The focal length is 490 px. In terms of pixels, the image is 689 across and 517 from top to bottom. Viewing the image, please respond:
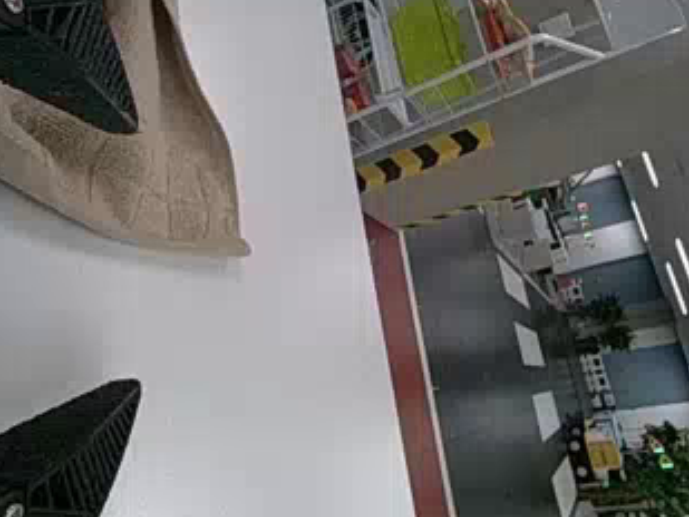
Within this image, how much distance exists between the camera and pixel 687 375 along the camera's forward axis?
39.098 feet

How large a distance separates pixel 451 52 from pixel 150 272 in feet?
4.830

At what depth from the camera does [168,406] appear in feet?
0.835

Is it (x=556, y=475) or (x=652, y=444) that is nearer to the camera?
(x=556, y=475)

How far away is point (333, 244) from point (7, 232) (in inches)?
11.91

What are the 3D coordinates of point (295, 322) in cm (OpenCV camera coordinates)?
(-3.9, 5.0, 38.2)

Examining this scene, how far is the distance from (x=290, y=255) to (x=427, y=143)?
1.937 meters

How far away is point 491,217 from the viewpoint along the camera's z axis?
6748mm

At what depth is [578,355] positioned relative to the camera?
13.143 meters

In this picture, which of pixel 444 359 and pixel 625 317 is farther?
pixel 625 317

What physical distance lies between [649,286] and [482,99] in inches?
516.20

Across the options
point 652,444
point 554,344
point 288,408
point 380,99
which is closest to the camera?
point 288,408

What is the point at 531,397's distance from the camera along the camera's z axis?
20.320 ft

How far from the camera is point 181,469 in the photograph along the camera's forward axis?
250 mm

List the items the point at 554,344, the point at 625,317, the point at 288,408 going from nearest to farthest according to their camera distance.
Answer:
the point at 288,408 < the point at 554,344 < the point at 625,317

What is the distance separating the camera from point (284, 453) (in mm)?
327

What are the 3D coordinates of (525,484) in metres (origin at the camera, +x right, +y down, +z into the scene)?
(1.680, 2.112, 4.547)

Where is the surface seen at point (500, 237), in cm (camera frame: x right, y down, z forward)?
(217.7, -29.8, 682.2)

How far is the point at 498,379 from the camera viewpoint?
4.735 metres

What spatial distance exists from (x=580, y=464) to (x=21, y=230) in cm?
902.4

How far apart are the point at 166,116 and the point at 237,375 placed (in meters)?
0.168

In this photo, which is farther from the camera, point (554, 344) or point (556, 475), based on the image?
point (554, 344)

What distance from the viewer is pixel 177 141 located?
30.0 cm
